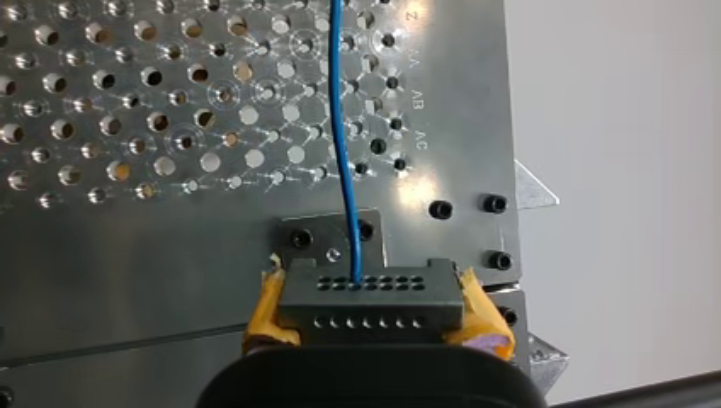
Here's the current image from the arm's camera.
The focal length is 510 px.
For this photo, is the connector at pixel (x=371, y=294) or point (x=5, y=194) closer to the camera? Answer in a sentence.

In this photo, of the connector at pixel (x=371, y=294) and point (x=5, y=194), the one closer to the camera is the connector at pixel (x=371, y=294).

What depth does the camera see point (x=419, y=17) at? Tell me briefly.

Along the camera's viewing axis, point (x=419, y=17) is 0.251 metres out.

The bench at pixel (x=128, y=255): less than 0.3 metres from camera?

yep

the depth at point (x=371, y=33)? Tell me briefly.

The distance between the lens and point (x=371, y=33) is 0.247 metres.

